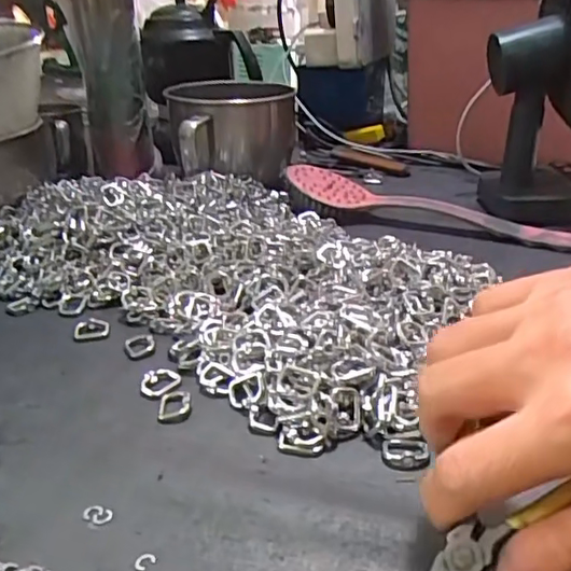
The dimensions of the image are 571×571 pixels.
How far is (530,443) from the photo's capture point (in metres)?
0.173

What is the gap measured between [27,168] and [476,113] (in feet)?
1.412

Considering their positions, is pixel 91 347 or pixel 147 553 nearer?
pixel 147 553

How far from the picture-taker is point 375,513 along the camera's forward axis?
24.4cm

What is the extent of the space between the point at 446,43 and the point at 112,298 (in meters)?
0.495

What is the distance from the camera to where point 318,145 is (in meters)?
0.785

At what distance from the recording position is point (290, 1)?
4.049ft

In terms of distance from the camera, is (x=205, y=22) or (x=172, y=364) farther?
(x=205, y=22)

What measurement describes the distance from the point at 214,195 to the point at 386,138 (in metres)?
0.331

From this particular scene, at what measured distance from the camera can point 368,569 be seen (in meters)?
0.224

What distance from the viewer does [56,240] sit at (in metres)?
0.476

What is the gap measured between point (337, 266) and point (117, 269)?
6.34 inches

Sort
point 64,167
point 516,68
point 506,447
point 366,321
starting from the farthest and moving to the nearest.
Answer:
point 64,167 → point 516,68 → point 366,321 → point 506,447

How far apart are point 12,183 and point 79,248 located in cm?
11.6

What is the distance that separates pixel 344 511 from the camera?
0.244 m

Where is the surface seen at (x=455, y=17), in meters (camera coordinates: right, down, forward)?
(0.185, -0.291, 0.669)

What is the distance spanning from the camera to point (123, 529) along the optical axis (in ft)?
0.815

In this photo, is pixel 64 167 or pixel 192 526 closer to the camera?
pixel 192 526

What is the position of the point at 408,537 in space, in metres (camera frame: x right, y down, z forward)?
(0.048, 0.097, 0.231)

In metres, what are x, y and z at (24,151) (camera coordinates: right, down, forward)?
(-0.228, -0.117, 0.546)

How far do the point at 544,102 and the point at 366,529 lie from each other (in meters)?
0.455

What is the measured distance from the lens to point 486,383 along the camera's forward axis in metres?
0.194

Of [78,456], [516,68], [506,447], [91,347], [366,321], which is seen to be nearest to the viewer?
[506,447]
